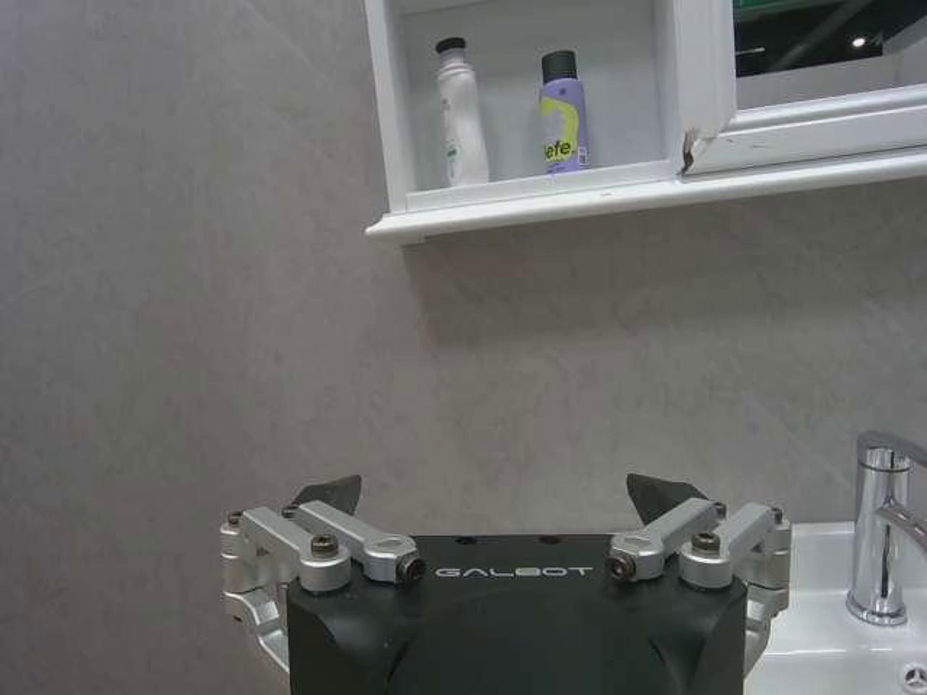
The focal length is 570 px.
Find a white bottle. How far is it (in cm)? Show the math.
Position in the image: (458, 113)
Edges: (452, 48), (469, 184)
Span in pixels = √((469 − 452)² + (184 − 48)²) = 137 px
Physical span ≈ 13.4 cm
Depth = focal length × physical span / span in pixels = 570 × 13.4 / 137 = 55.8 cm
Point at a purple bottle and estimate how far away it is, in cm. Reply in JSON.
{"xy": [562, 112], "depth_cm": 55.1}
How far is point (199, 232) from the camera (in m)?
0.702
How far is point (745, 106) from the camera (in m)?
0.557
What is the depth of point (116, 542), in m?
0.786
